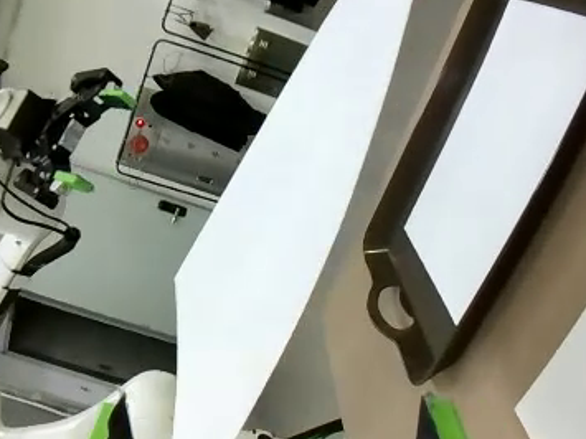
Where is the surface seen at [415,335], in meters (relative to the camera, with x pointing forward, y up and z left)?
(0.584, -0.116, -0.124)

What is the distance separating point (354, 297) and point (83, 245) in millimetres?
4343

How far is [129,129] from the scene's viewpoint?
14.558ft

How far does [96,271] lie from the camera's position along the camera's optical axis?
15.887ft

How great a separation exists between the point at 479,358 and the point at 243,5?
12.987 ft

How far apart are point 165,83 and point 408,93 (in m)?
1.75

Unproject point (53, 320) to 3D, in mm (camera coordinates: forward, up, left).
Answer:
(5008, -907, 2149)

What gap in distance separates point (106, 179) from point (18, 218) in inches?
159.77

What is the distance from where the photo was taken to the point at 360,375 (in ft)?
2.32

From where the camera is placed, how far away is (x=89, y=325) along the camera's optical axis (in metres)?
5.06

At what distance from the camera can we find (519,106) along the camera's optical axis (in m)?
0.53

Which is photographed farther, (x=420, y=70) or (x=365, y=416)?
(x=420, y=70)

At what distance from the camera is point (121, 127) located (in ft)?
14.59

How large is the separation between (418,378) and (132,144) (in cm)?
424.6

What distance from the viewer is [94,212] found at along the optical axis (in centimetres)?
465.4

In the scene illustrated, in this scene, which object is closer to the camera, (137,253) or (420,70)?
(420,70)

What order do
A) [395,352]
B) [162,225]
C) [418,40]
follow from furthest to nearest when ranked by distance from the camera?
[162,225] > [418,40] > [395,352]

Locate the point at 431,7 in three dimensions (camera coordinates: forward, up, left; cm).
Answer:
(356.1, 134.8, -88.6)

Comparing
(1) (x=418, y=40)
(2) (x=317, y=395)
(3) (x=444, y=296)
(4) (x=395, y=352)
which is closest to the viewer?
(3) (x=444, y=296)

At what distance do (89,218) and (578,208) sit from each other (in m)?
4.65

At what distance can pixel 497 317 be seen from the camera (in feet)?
1.56

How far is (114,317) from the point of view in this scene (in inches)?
196.37
